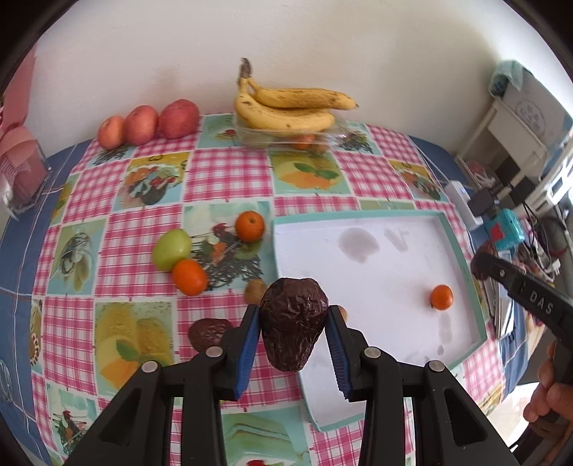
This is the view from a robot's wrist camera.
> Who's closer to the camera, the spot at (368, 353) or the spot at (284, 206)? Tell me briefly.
It's the spot at (368, 353).
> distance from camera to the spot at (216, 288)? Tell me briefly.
It's about 23 cm away.
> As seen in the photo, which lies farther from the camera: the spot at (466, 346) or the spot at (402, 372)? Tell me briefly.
The spot at (466, 346) is the more distant one.
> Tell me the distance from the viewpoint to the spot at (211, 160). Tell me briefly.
The camera is 31 cm from the spot at (211, 160).
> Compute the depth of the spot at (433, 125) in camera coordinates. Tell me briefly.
46 cm.
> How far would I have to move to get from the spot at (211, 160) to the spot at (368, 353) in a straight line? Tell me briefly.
Roughly 34 cm in a straight line.
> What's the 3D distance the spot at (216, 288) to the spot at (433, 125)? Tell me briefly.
Somewhere around 68 cm.
